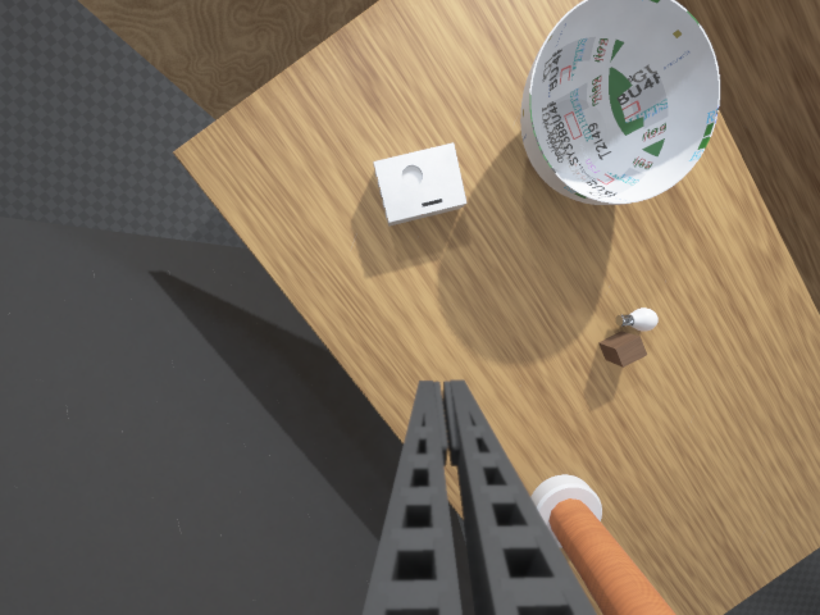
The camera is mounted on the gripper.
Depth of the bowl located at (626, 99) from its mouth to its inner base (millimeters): 81
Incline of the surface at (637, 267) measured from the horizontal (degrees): 0
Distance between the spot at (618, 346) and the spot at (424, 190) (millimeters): 282
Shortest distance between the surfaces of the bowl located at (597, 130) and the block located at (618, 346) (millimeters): 156
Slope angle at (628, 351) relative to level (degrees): 1
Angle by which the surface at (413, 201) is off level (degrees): 0
